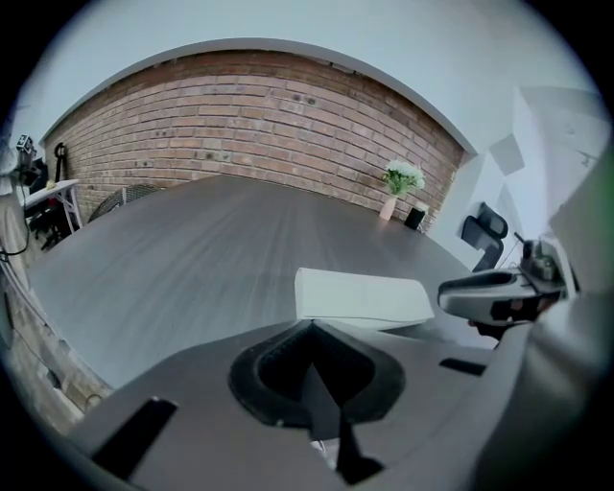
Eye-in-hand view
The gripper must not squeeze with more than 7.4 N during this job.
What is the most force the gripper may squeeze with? The gripper may squeeze with at most 7.4 N.
Guess how far the brick wall at (241, 125) is from the lens. (in mm) 543
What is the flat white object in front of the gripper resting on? The dark grey tabletop
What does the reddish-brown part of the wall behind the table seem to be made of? It seems to be made of bricks.
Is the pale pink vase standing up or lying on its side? Standing upright
Is point (360, 318) out past 200 millimetres from the camera? no
